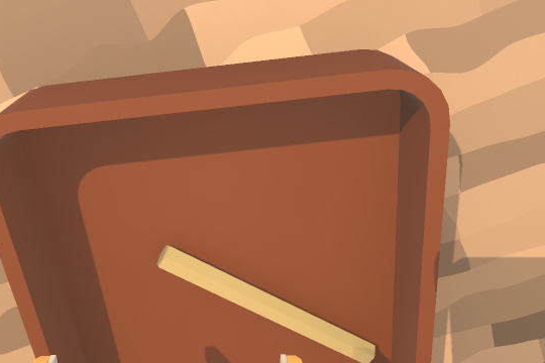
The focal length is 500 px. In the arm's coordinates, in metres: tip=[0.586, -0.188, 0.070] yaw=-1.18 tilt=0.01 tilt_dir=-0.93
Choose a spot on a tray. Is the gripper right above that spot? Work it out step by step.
Tray: pixel (225, 203)
Going straight down, the gripper lands at: (182, 242)
Error right in the image ~ 0.011 m
Error up in the image ~ 0.012 m
Image right, in the arm's axes = (cos(yaw), sin(yaw)) = (cos(-1.18), sin(-1.18)) = (0.381, -0.925)
Image up, in the arm's axes = (-sin(yaw), cos(yaw)) = (0.925, 0.381)
Move = error right * image right + error up * image up = 0.011 * (0.381, -0.925) + 0.012 * (0.925, 0.381) = (0.015, -0.006) m
New position = tip + move = (0.586, -0.188) + (0.015, -0.006) = (0.601, -0.194) m
Distance to move = sqrt(0.015**2 + (-0.006)**2) = 0.016 m
Lined up (within 0.02 m)? 0.016 < 0.02, so yes
